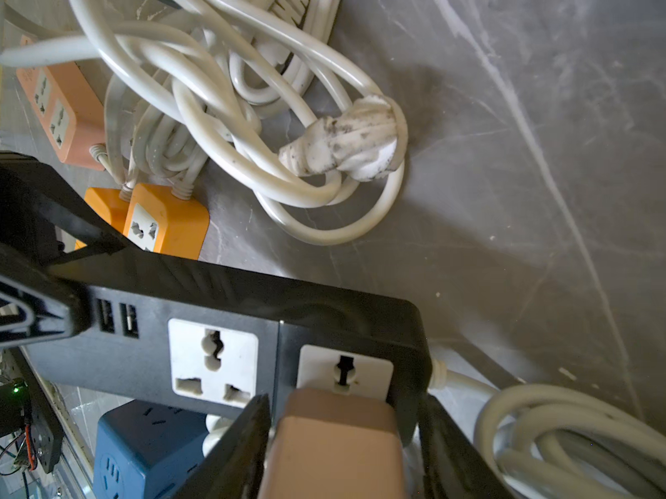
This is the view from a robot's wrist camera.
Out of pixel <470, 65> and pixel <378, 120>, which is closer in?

Pixel <378, 120>

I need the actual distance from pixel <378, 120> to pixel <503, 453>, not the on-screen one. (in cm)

~12.1 centimetres

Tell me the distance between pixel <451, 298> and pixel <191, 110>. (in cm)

~13.2 centimetres

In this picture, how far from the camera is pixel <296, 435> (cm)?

~7.8 centimetres

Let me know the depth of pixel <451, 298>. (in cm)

~13.6 centimetres

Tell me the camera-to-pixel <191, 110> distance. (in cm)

~10.0 centimetres

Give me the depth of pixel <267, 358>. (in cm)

~9.6 centimetres

